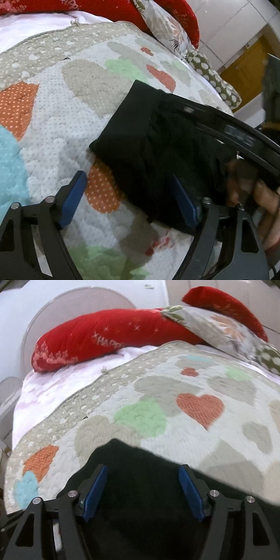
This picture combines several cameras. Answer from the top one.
Which object has the greater depth, point x=163, y=119 or the heart-patterned quilt at x=48, y=120?
Point x=163, y=119
Which object has the greater depth, point x=63, y=236 or point x=145, y=37?
Point x=145, y=37
Which object has the greater depth, point x=237, y=187 or point x=152, y=78?
Point x=152, y=78
Which object has the greater depth, point x=171, y=176 or point x=200, y=88?
Point x=200, y=88
how far is point x=200, y=88 from the heart-patterned quilt at x=48, y=120 in real life
0.509 m
Please determine how far apart point x=152, y=78 and point x=63, y=236 are.
0.303 m
dist point x=171, y=176 to point x=145, y=37?
0.568 m
